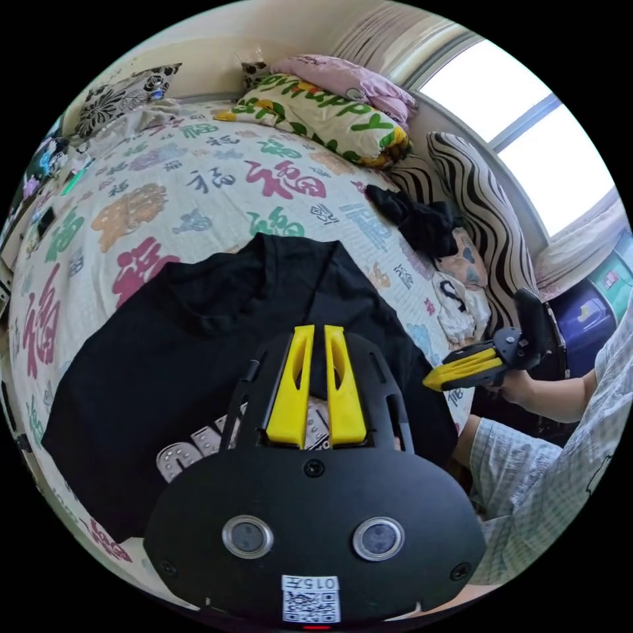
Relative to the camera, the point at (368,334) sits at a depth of 0.334 metres.
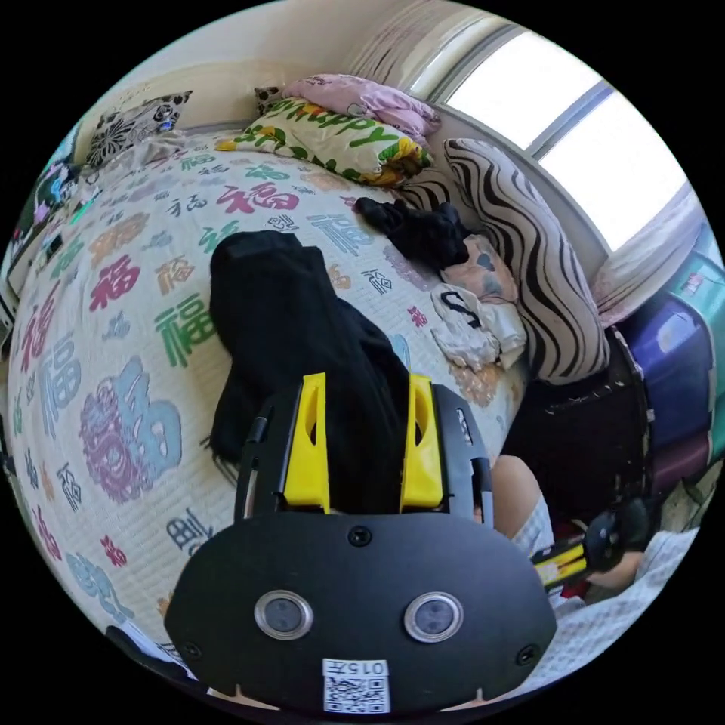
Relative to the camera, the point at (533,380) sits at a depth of 0.563 metres.
